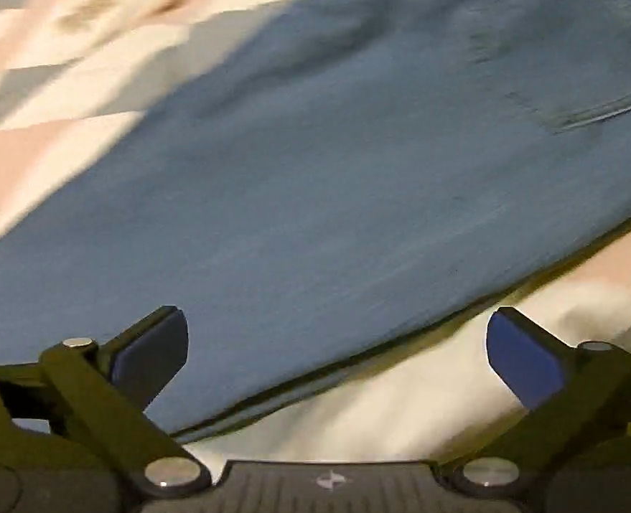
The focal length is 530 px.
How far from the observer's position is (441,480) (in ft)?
0.196

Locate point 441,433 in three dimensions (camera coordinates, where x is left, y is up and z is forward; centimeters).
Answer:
(-6.4, -9.3, 26.2)

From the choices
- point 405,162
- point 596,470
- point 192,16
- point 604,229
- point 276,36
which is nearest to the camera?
point 596,470

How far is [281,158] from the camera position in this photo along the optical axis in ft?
1.057

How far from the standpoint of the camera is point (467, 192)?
279 mm

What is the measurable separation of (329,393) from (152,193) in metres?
0.174

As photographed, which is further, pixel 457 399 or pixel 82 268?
pixel 82 268

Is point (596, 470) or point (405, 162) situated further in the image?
point (405, 162)

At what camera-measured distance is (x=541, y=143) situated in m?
0.276

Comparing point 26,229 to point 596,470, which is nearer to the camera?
point 596,470

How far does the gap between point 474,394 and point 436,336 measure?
1.45 inches

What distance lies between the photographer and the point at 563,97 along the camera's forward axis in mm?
282

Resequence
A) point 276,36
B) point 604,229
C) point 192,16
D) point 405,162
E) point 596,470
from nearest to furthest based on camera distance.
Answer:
1. point 596,470
2. point 604,229
3. point 405,162
4. point 276,36
5. point 192,16

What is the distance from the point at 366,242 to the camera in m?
0.286

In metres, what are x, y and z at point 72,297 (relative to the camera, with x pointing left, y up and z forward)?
(0.162, -0.030, 0.331)

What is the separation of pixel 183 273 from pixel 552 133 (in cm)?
23.0

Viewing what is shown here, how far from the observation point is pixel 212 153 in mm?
336

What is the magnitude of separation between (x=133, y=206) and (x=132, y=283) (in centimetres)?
5.4

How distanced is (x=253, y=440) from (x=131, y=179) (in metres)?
0.191

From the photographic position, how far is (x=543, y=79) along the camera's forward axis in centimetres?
29.0

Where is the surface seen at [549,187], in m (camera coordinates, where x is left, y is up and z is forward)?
(-0.125, 0.035, 0.266)

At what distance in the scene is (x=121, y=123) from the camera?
0.386 m

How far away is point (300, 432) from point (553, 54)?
0.269 metres
